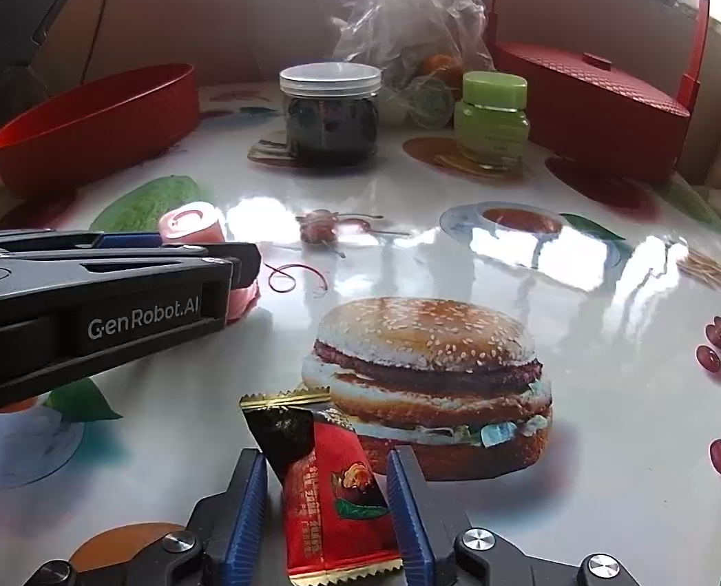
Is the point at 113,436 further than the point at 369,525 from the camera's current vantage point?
Yes

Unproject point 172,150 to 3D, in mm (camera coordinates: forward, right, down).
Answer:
(314, -152, -123)

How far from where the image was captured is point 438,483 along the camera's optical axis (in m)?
0.12

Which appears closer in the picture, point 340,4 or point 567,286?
point 567,286

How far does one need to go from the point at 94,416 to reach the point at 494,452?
14.7 centimetres

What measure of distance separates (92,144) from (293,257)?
20.7 cm

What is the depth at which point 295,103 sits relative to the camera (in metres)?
0.27

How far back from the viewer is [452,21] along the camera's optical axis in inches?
12.33

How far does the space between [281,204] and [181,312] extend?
0.16 metres

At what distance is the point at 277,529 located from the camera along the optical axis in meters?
0.11

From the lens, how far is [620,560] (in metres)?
0.10

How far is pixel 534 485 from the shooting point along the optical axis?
0.12 m

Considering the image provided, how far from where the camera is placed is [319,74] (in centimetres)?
26.4

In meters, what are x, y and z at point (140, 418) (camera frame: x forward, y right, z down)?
(0.134, -0.080, 0.044)

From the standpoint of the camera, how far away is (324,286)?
0.19 m

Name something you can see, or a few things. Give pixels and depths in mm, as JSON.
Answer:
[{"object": "red foil candy wrapper", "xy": [333, 502], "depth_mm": 98}]

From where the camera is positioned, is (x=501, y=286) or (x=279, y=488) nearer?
(x=279, y=488)

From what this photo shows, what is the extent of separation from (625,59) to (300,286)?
0.57 metres
